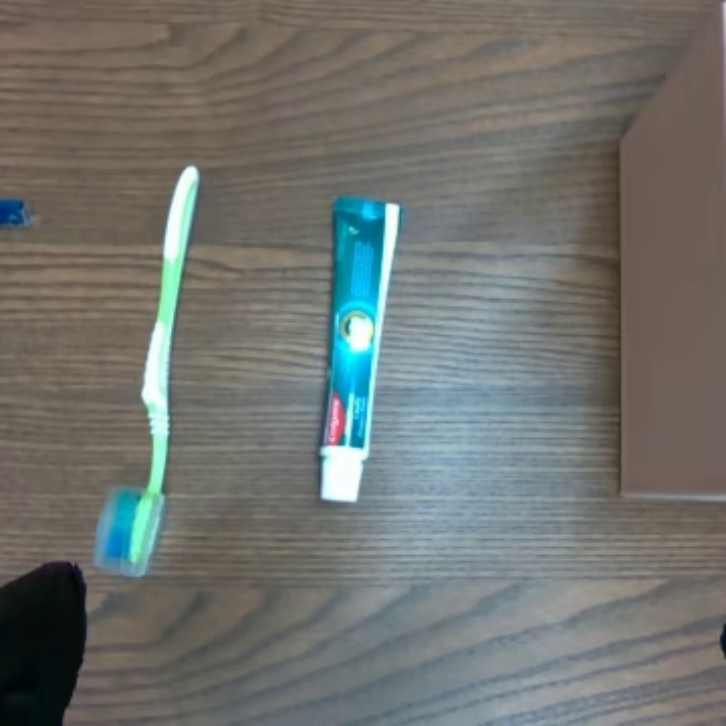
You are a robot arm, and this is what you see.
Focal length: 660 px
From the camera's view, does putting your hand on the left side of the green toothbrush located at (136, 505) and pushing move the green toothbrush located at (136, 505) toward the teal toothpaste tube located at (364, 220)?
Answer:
yes
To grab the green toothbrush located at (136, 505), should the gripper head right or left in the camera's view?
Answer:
left
